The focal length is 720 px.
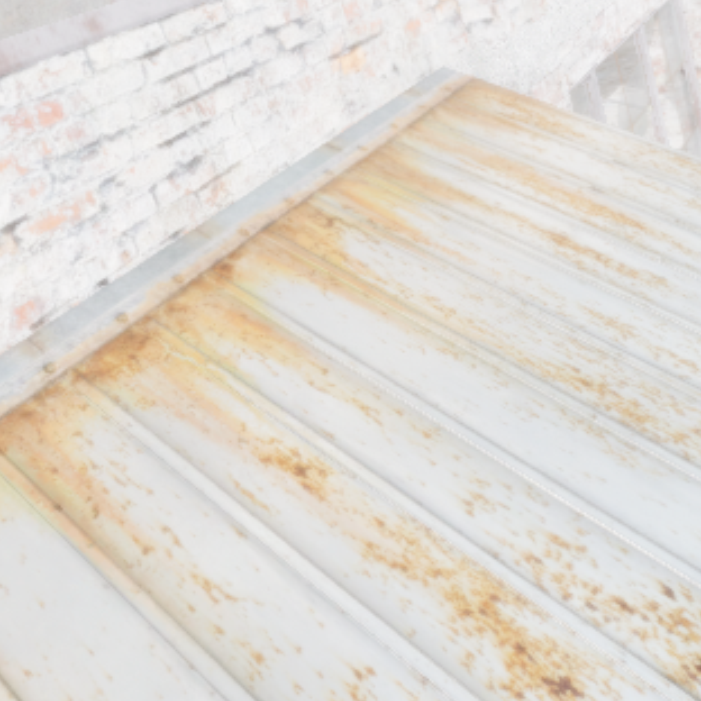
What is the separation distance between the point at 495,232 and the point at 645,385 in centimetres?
71

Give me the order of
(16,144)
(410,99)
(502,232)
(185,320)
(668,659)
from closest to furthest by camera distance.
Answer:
(668,659)
(16,144)
(185,320)
(502,232)
(410,99)

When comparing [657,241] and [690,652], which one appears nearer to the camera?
[690,652]

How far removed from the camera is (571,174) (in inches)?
118

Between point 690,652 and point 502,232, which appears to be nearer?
point 690,652

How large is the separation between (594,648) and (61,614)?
1.07m

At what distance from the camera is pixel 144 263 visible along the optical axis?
221 centimetres

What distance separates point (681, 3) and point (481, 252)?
6.17 m

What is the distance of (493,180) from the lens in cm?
287

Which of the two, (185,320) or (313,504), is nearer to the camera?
(313,504)

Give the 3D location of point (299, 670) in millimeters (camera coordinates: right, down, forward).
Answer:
(-114, 594, 1533)

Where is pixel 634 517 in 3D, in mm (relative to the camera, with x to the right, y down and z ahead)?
(637, 360, 1929)

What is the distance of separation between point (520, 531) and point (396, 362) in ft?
1.72

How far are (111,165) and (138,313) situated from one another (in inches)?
18.6

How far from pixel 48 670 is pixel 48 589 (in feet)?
0.49

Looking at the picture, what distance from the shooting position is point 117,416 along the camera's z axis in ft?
5.97

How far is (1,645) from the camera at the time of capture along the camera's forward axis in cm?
143

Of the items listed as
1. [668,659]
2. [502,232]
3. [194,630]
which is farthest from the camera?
[502,232]

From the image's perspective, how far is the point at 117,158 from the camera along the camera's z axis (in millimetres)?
2098

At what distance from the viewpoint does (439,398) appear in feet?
6.76

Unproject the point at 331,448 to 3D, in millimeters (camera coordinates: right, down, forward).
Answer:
(-61, 227, 1887)

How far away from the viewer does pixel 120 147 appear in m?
2.10

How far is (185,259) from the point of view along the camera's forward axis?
7.41ft
